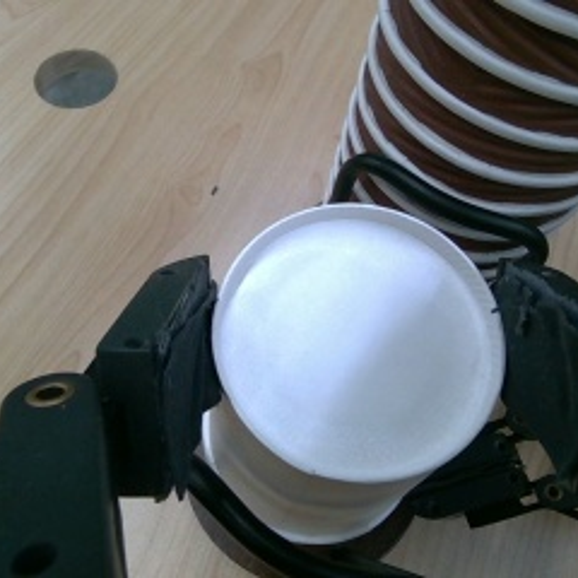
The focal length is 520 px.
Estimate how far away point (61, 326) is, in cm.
25.5
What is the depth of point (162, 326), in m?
0.08
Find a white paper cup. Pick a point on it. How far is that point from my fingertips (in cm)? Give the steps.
Where the fingertips would meet: pixel (348, 318), depth ≈ 11.2 cm
White paper cup: pixel (360, 333), depth ≈ 9.9 cm
Forward = object depth − fingertip depth = 9.9 − 11.2 = -1.3 cm
Right of the fingertips ≈ 0.1 cm
Down from the fingertips ≈ 0.2 cm
Distance = √(forward² + right² + down²) = √((-1.3)² + 0.1² + 0.2²) = 1.3 cm
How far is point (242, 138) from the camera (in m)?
0.32
